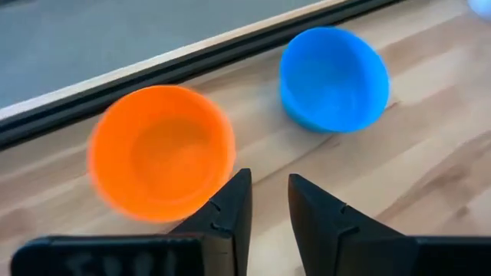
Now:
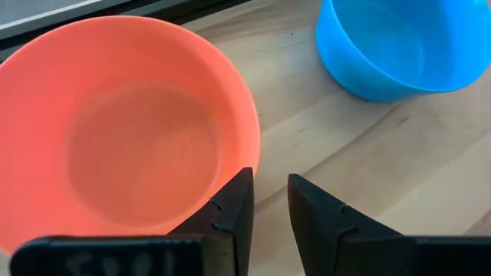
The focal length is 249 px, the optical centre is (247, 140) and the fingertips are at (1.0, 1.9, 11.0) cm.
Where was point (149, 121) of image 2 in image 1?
[171, 142]
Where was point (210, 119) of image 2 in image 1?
[206, 141]
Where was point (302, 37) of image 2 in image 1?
[272, 87]
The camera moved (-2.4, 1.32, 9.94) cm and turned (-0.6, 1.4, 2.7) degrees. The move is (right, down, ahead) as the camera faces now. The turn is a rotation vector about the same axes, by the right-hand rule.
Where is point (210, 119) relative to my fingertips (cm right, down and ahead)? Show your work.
In image 1: (206, 141)
Lens distortion: small
Without the rotation = (206, 141) rotated by (0.6, -1.4, -2.7) degrees = (200, 140)
Disparity in y = 140 − 119 = 21 px
Pixels from centre = 140 − 140 = 0 px
Depth = (focal length × move down − pixels from centre × move ahead) ÷ disparity = (249 × 1.32 − 0 × 9.94) ÷ 21 = (328.68 − 0) ÷ 21 = 328.68 ÷ 21 = 15.7 cm
Right of the camera = (x − centre x) × depth ÷ focal length = (210 − 247) × 15.7 ÷ 249 = -2.3 cm
Down from the camera = (y − centre y) × depth ÷ focal length = (119 − 140) × 15.7 ÷ 249 = -1.3 cm
Offset = (right, down, depth) − fingertips = (-2.3, -1.3, 15.7) − (1.0, 1.9, 11.0) = (-3.3, -3.2, 4.7) cm
Between the fingers? no
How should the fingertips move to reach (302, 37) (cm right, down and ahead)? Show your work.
In image 1: (272, 87)
Lens distortion: small
Without the rotation = (272, 87) rotated by (0.6, -1.4, -2.7) degrees = (263, 83)
Disparity in y = 83 − 37 = 46 px
Pixels from centre = 83 − 140 = -57 px
Depth = (focal length × move down − pixels from centre × move ahead) ÷ disparity = (249 × 1.32 − (-57) × 9.94) ÷ 46 = (328.68 − (-566.58)) ÷ 46 = 895.26 ÷ 46 = 19.5 cm
Right of the camera = (x − centre x) × depth ÷ focal length = (302 − 247) × 19.5 ÷ 249 = 4.3 cm
Down from the camera = (y − centre y) × depth ÷ focal length = (37 − 140) × 19.5 ÷ 249 = -8.1 cm
Offset = (right, down, depth) − fingertips = (4.3, -8.1, 19.5) − (1.0, 1.9, 11.0) = (3.3, -10.0, 8.5) cm
Between the fingers? no
